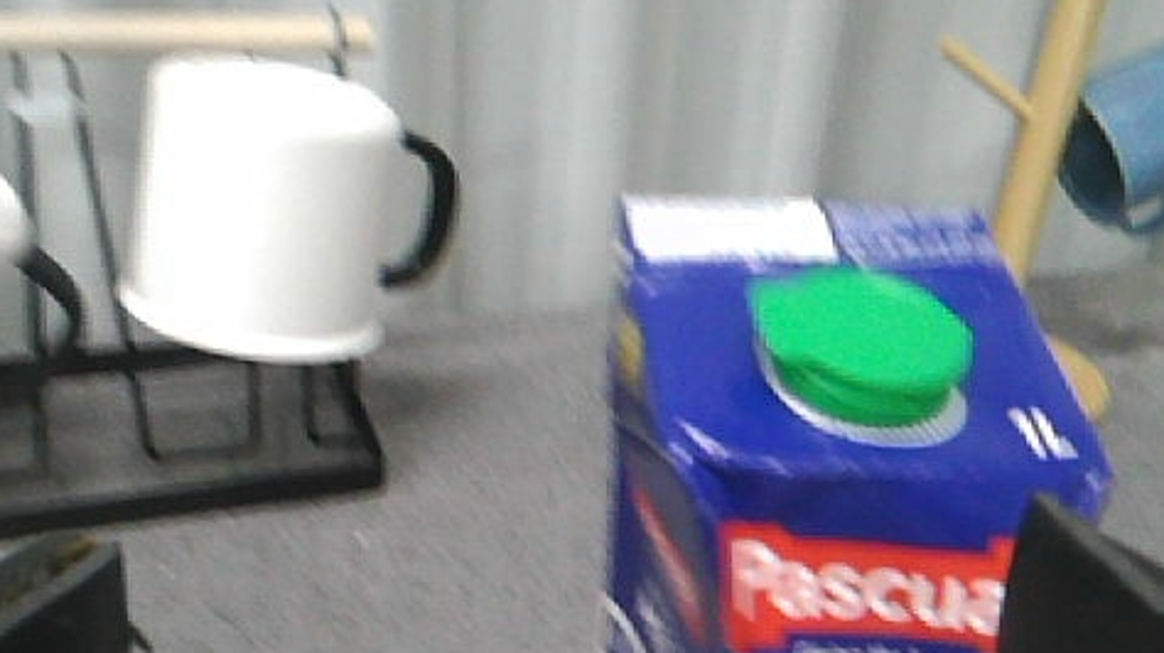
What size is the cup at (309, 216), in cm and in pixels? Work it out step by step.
Real span ≈ 12.6 cm
Edges: (139, 193), (448, 236)
Span in the image = √((448 - 139)² + (236 - 193)²) = 312 px
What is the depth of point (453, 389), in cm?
59.6
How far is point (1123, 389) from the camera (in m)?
0.653
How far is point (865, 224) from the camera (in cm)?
23.6
